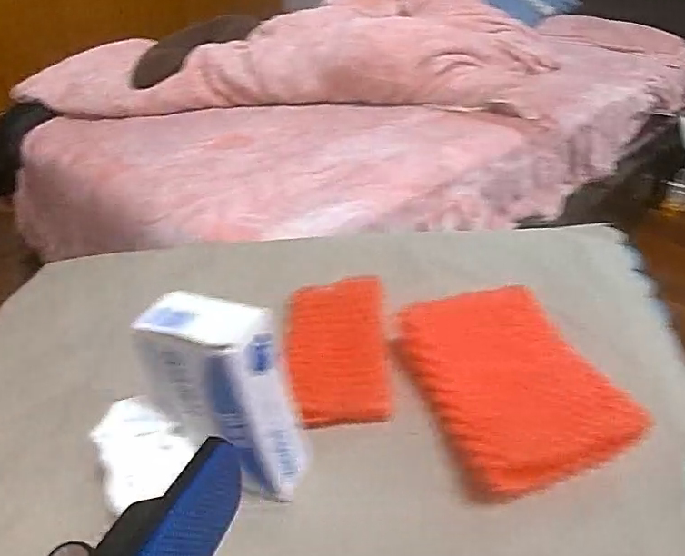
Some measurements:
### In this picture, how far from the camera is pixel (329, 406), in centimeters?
31.0 cm

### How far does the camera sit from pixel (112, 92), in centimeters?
130.6 cm

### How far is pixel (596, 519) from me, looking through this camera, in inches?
9.1 in

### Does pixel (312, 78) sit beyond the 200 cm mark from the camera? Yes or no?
no

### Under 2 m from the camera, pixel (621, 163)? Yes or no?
yes

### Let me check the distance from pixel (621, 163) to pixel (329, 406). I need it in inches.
47.4 in

